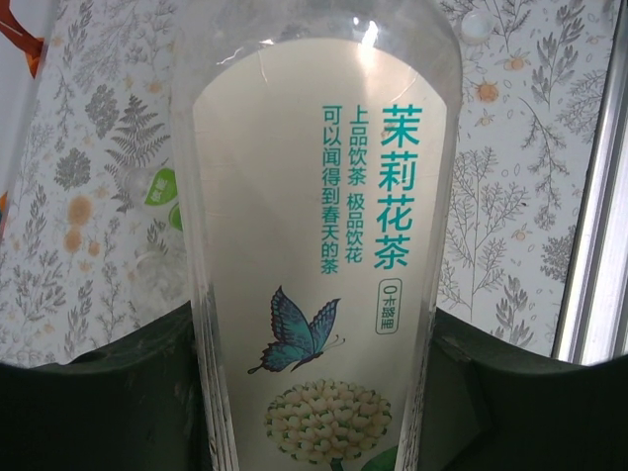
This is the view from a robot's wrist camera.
[request] Does the gap between the lens and point (336, 227) exceed 0.03 metres? Write 1 for yes and 0 for no.
[reply] 1
[request] What distance separates point (626, 210) from the camera (meters)?
[reply] Roughly 0.35 metres
[request] Would you say point (167, 118) or point (353, 156) is farther from the camera?
[reply] Point (167, 118)
[request] Depth to point (107, 357), please. [meters]
[reply] Roughly 0.07 metres
[request] How far into the scene is point (287, 150), counting from the camera (meters)?
[reply] Roughly 0.06 metres
[request] Range to point (159, 351) (meters)?
[reply] Roughly 0.07 metres
